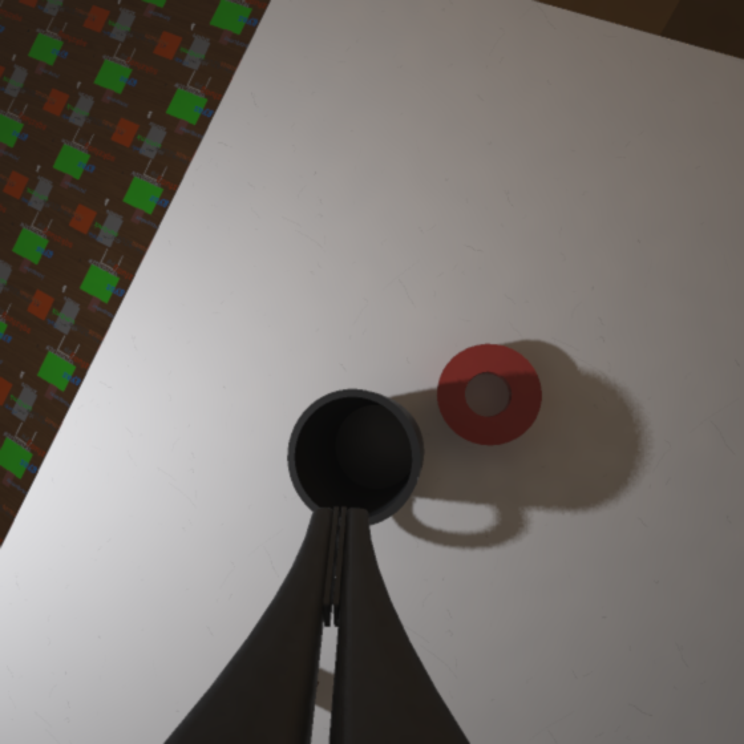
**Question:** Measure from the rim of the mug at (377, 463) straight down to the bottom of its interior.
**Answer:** 7.4 cm

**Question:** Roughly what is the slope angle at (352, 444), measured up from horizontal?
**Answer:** 0°

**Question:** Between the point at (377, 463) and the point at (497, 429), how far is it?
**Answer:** 9.1 cm

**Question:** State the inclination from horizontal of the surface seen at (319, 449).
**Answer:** 86°

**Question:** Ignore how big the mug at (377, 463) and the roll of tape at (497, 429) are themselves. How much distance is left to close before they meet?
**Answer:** 1.8 cm

